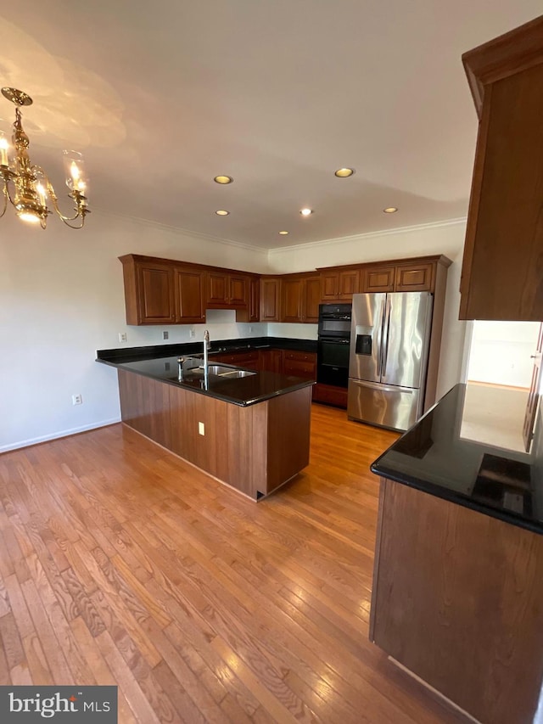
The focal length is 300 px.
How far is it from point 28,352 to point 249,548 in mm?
3049

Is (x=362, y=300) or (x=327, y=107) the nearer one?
(x=327, y=107)

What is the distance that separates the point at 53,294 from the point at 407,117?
361 cm

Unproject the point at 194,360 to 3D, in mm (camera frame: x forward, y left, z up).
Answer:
(3744, 967, 21)

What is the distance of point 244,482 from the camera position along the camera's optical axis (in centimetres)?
241

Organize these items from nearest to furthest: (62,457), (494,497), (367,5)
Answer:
(494,497)
(367,5)
(62,457)

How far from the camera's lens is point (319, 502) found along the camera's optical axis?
2369 millimetres

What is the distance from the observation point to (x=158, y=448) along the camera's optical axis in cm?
324

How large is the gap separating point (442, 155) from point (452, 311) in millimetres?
2150

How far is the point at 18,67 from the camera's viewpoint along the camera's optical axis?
57.3 inches

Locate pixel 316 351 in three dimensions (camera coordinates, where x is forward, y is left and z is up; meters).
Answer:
(4.88, -0.73, 0.17)

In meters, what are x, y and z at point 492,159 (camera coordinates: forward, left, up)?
(0.93, -0.69, 0.64)

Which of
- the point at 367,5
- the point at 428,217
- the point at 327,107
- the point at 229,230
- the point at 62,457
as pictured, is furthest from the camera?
the point at 229,230

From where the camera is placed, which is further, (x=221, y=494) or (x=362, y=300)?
(x=362, y=300)

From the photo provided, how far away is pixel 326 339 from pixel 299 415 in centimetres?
217

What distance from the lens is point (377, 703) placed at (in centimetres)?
115

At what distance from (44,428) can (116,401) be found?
80 cm

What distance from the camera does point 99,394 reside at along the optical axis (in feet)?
12.3

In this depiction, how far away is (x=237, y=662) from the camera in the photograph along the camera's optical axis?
128cm

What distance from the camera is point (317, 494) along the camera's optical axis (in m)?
2.46

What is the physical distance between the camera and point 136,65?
144 cm

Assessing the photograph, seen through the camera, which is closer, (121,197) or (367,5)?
(367,5)

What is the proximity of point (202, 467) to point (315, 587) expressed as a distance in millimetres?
1450
